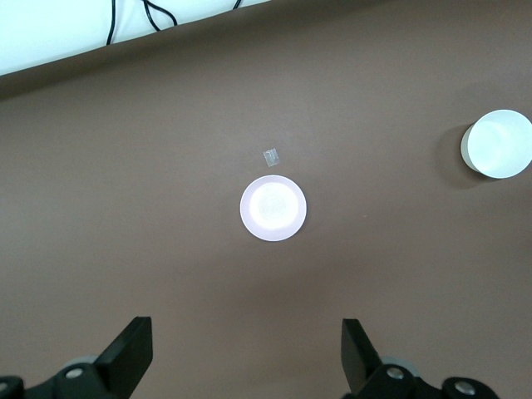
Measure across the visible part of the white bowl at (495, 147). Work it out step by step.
True span ≈ 12.1 cm
Edge pixels: (496, 110), (496, 177)
Apparent span = 177 - 110 = 67 px
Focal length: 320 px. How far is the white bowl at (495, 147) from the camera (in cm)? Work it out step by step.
Distance = focal length · true span / apparent span = 320 · 12.1 / 67 = 57.8 cm
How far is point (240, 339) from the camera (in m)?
0.640
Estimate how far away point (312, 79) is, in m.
0.601
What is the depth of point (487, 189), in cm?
60.4
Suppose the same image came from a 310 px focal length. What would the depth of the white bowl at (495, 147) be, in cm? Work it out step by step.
Distance = focal length · true span / apparent span = 310 · 12.1 / 67 = 56.0 cm
